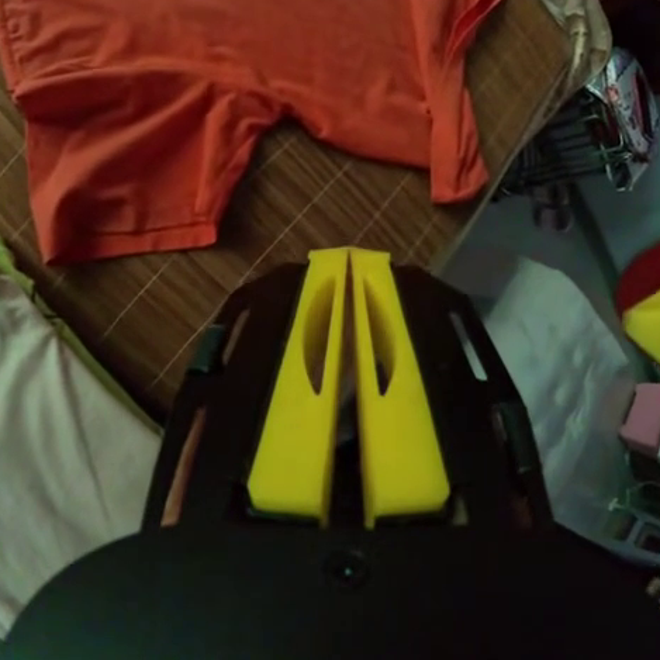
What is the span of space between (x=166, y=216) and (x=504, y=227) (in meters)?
1.86

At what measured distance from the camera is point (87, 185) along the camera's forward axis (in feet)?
1.32

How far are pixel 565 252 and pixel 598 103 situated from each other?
131.5 cm

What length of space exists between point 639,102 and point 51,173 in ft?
5.61

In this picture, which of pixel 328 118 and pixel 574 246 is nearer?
pixel 328 118

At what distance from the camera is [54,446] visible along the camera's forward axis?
14.93 inches

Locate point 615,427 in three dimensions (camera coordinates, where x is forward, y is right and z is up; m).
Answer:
(2.959, 2.505, -0.963)

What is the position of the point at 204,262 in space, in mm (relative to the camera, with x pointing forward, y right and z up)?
(520, -172, 89)

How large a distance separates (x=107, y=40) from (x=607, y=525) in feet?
16.00

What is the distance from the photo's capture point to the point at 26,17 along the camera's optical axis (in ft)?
1.11

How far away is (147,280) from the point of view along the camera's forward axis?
1.601 ft

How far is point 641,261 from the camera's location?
2.11 m

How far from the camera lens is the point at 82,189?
1.305 ft

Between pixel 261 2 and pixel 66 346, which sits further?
pixel 261 2

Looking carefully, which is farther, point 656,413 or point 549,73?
point 656,413

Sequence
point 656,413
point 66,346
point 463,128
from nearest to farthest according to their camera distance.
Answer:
point 66,346, point 463,128, point 656,413

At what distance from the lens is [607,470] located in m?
3.00

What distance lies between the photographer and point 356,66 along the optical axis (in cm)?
57.9

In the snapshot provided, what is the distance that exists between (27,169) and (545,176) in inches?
77.29

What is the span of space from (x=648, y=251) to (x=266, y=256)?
2.60 metres

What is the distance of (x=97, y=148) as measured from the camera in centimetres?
41.0

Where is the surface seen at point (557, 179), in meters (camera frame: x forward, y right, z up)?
(1.564, 1.068, 0.668)

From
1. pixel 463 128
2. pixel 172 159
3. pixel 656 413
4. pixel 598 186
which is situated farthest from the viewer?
pixel 656 413
